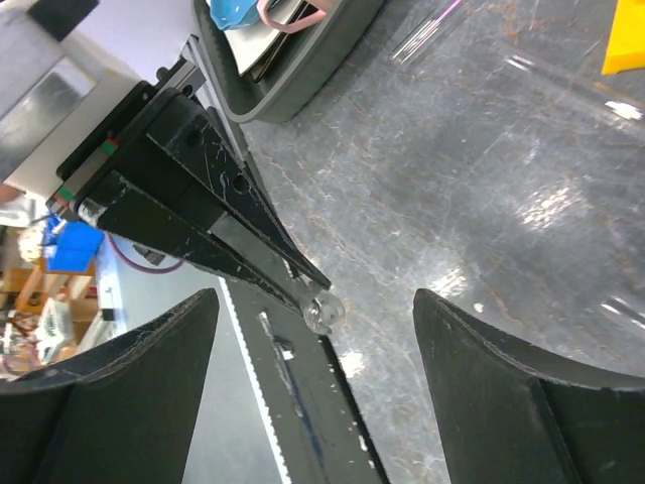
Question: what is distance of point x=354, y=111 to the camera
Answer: about 41.8 cm

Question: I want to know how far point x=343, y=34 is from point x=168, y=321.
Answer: about 37.7 cm

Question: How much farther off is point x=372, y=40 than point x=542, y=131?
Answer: about 12.8 cm

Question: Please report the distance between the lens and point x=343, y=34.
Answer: about 39.7 cm

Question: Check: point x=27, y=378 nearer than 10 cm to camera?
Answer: yes

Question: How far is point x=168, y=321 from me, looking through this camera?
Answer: about 10.7 cm

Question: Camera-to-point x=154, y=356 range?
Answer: about 9.0 cm

